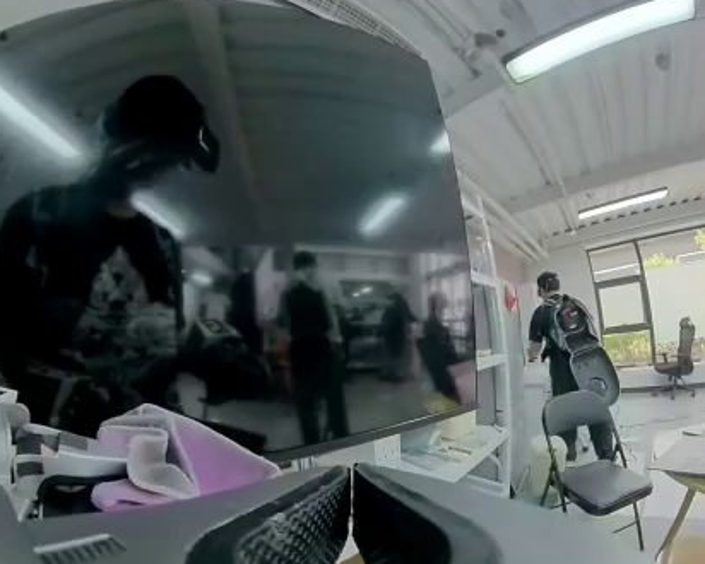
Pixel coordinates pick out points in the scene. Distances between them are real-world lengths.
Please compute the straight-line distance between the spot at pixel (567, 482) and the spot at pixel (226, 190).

Roughly 169.6 cm.

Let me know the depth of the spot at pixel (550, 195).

It's 307.8 cm away.

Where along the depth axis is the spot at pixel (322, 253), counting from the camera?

About 30.9 cm from the camera.

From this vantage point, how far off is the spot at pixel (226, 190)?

The camera is 27.3 cm from the spot at pixel (226, 190).

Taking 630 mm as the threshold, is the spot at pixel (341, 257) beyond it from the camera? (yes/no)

no

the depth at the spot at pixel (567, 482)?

It's roughly 80.9 cm from the lens.

